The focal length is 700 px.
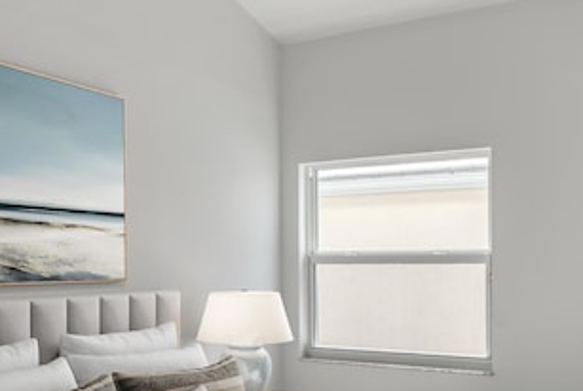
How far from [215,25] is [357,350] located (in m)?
2.08

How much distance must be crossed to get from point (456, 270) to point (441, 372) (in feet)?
1.97

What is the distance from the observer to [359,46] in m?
4.31

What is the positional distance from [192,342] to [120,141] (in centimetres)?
111

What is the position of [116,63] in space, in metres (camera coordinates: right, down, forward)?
(-0.80, -0.60, 3.42)

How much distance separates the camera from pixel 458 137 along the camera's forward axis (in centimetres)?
391

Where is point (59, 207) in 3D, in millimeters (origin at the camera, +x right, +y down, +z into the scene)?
(-966, 61, 3062)

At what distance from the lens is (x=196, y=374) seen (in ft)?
8.99

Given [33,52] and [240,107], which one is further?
[240,107]

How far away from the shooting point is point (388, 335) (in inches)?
164

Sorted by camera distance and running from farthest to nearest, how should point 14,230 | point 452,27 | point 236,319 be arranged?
point 452,27, point 236,319, point 14,230

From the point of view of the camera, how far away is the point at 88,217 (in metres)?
3.19

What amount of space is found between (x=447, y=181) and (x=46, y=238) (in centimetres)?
221

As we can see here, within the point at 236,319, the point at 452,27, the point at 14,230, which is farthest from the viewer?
the point at 452,27

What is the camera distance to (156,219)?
358 cm

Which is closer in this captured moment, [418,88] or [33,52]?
[33,52]

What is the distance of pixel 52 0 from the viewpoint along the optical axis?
124 inches

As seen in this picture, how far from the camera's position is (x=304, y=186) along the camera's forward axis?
4.51 metres

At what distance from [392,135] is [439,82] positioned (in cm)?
41

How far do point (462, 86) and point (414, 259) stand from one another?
103 cm

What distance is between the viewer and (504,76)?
381 cm

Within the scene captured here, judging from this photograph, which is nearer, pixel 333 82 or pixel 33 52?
pixel 33 52

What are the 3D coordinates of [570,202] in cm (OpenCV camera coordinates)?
(147, 3, 355)
